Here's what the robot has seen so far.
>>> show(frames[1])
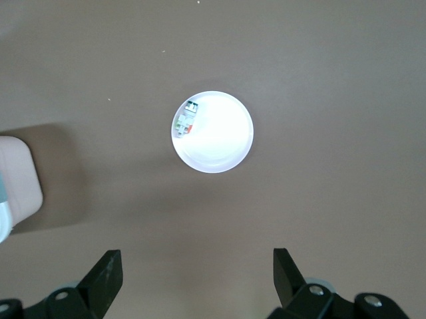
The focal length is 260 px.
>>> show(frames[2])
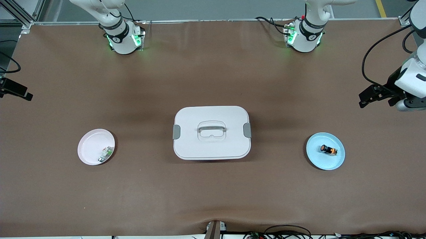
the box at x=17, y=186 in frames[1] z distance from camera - 55 centimeters
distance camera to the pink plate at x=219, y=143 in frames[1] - 60 centimeters
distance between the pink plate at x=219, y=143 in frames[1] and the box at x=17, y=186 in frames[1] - 45 centimeters
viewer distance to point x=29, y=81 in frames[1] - 60 centimeters
